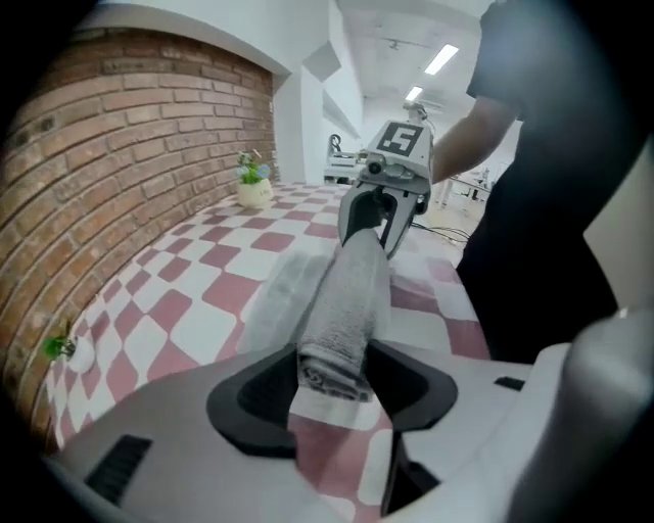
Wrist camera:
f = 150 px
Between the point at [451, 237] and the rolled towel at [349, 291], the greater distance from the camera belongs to the point at [451, 237].
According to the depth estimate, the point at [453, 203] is 130 inches from the camera.
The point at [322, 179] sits 51 inches from the camera.
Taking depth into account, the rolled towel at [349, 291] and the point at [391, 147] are 8 inches apart.
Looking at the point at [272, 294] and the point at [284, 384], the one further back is the point at [272, 294].
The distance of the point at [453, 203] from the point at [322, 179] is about 157 inches.
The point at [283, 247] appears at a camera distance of 12 inches.
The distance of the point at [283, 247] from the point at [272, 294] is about 5 inches.
